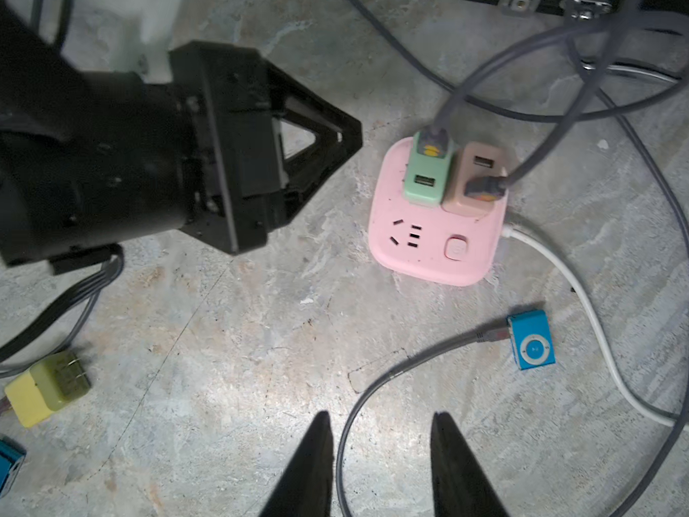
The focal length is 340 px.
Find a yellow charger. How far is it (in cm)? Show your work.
Pixel: (45, 395)
Edges: (33, 364), (60, 409)
Size in pixels = √((60 − 33)² + (409 − 364)²) = 52 px
Physical size ≈ 4.1 cm
Depth = focal length × physical size / size in pixels = 340 × 4.1 / 52 = 26.8 cm
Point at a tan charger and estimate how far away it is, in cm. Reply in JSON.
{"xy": [473, 205], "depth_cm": 21.5}
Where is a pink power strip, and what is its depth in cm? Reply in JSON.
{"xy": [429, 252], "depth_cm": 25.9}
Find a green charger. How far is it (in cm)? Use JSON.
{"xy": [427, 174], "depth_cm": 21.4}
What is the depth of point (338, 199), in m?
0.294
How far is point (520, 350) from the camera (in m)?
0.272
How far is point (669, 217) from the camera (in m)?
0.276
